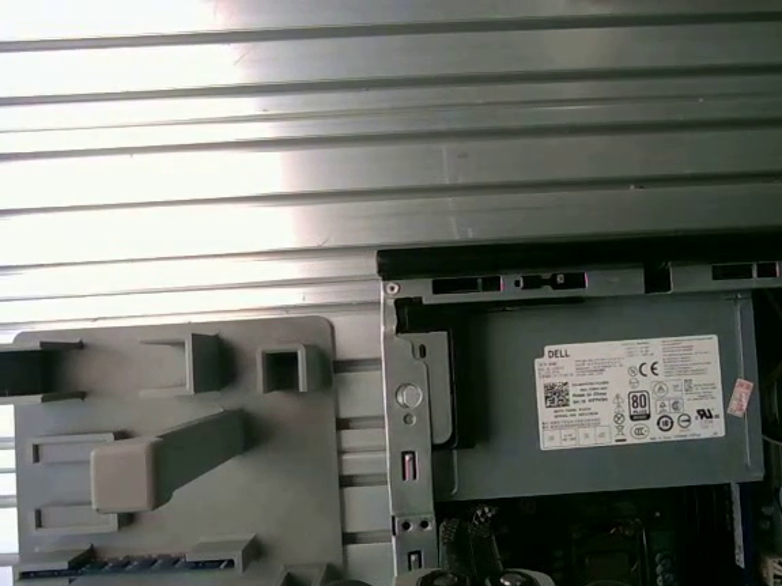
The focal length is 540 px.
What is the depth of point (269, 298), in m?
0.375
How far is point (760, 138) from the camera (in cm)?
38.5
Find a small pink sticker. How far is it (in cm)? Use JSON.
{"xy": [741, 393], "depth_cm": 22.1}
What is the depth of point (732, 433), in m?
0.221
